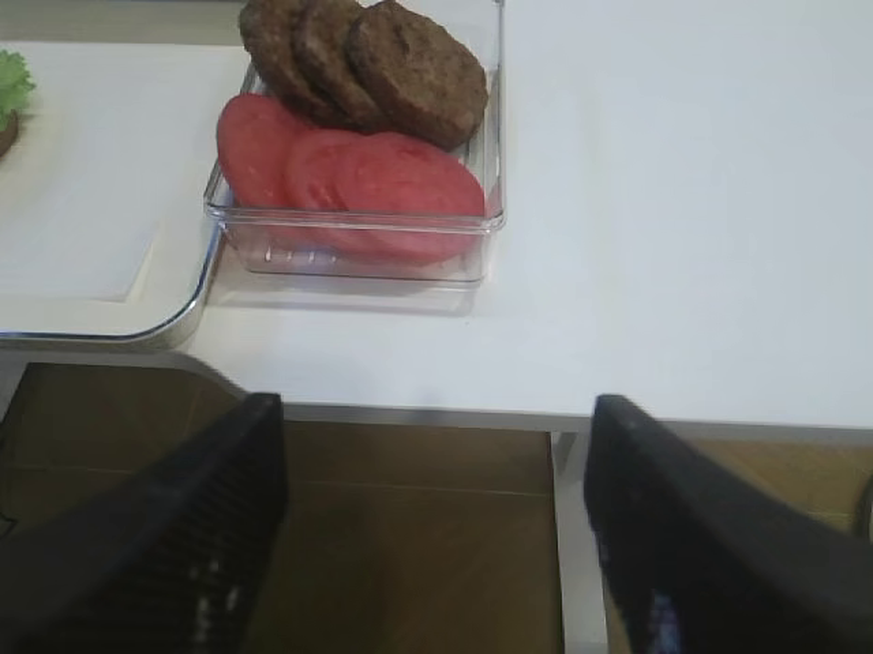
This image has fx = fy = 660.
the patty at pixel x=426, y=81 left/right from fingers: left: 5 millimetres
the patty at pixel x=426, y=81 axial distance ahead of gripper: 276 millimetres
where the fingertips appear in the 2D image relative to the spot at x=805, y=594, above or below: above
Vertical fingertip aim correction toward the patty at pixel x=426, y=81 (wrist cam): up
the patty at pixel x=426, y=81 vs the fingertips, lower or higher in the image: higher
